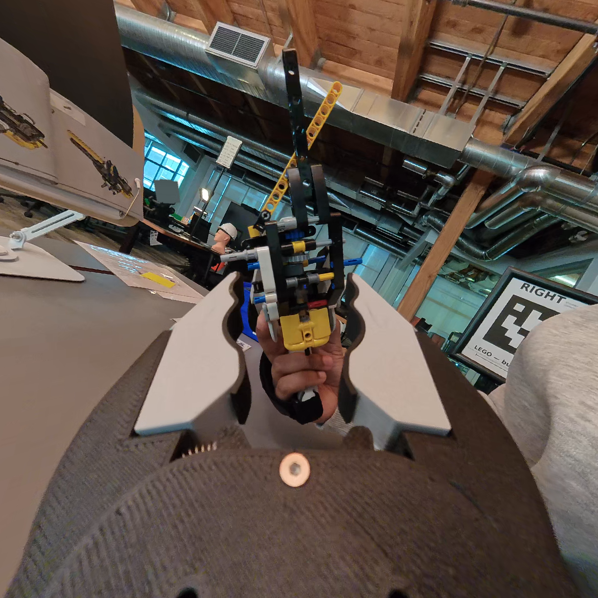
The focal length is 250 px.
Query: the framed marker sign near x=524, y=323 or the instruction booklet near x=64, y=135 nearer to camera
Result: the instruction booklet
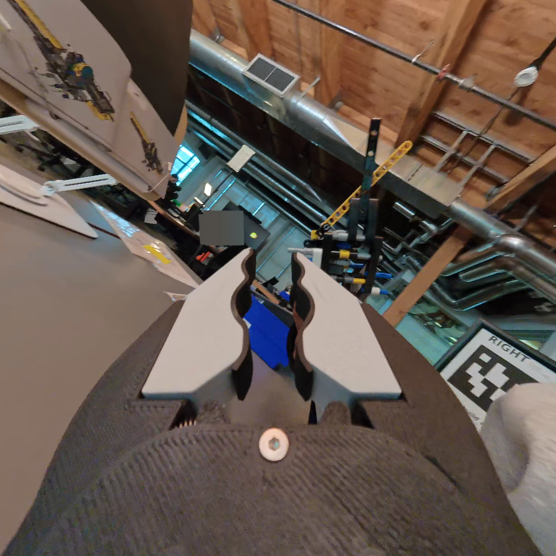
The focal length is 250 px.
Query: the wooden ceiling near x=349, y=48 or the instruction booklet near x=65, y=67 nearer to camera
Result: the instruction booklet
